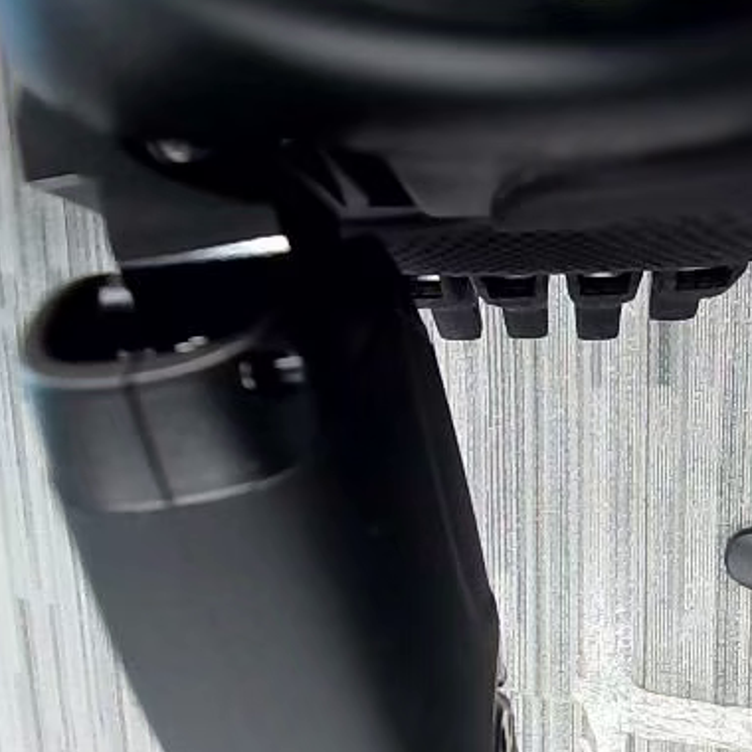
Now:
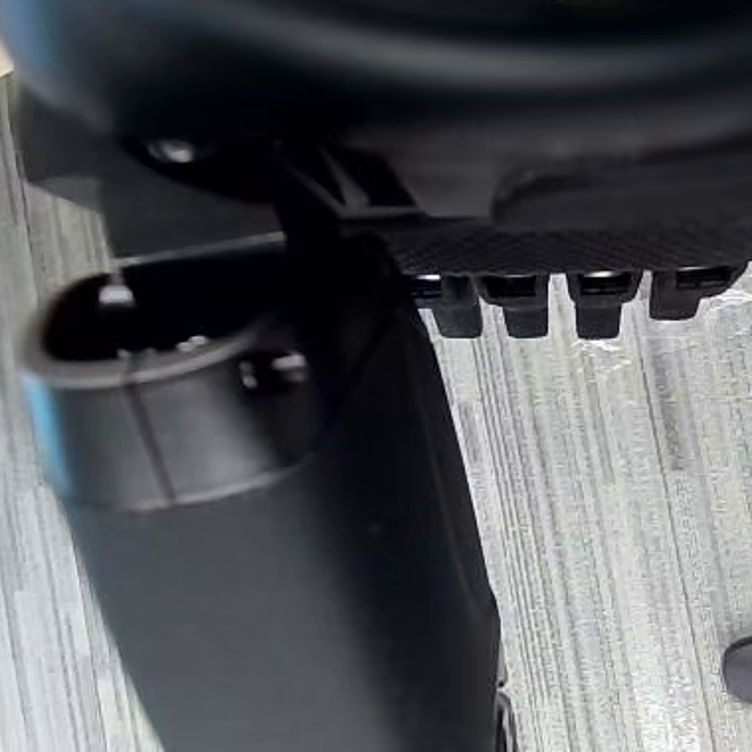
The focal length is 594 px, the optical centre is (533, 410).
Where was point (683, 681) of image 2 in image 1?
[629, 578]
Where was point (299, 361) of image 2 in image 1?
on the gripper
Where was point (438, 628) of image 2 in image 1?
on the gripper
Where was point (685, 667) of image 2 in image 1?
[632, 566]
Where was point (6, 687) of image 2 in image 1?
[12, 490]
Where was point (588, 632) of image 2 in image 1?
[551, 521]
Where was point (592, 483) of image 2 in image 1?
[579, 385]
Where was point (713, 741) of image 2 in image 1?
[645, 632]
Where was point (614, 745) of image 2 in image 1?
[557, 622]
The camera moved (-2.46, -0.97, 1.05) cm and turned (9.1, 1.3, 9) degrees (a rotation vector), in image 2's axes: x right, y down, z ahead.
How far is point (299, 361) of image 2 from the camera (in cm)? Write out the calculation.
Same point in image 1: it moves with the camera, so can't triangulate
Depth ≈ 4.7 cm
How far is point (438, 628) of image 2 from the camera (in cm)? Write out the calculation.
Same point in image 1: it moves with the camera, so can't triangulate
Depth ≈ 6.0 cm
